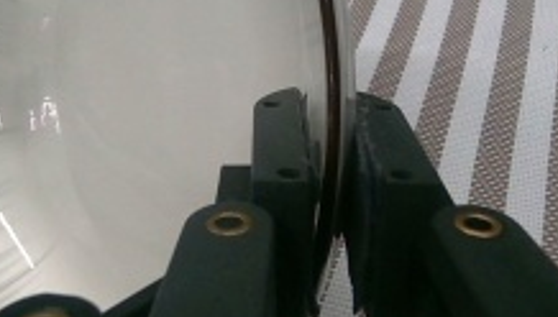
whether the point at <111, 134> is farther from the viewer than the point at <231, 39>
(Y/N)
Y
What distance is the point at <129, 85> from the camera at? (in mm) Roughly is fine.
156 millimetres
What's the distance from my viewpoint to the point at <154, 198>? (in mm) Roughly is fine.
151 millimetres
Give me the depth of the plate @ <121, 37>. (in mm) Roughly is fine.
154 millimetres
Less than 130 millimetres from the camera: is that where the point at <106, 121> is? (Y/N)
N
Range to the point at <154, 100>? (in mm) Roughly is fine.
148 millimetres
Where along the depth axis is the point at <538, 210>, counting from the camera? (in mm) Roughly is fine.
171 millimetres
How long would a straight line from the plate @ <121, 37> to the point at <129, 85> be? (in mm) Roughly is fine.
14 millimetres
